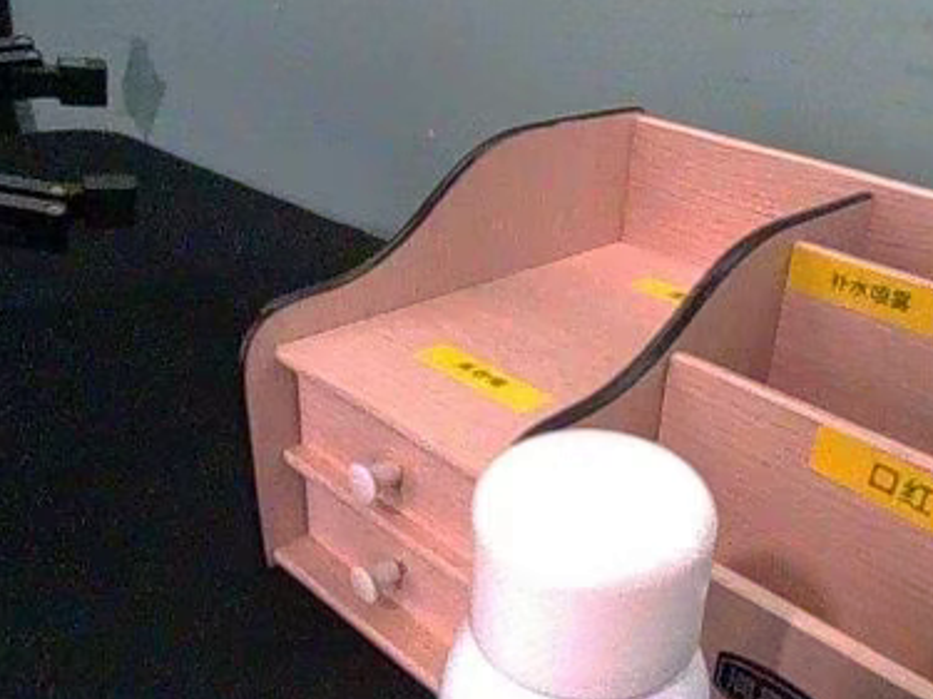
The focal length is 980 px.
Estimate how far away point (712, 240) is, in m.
0.388
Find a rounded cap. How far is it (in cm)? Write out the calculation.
Position in the image: (593, 521)
Edge pixels: (477, 563), (711, 568)
Apparent span = √((711 - 477)² + (568 - 563)²) = 234 px
Physical span ≈ 3.3 cm
Distance = focal length · physical span / apparent span = 980 · 3.3 / 234 = 13.8 cm
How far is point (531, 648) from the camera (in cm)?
13.6
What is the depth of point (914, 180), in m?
0.410
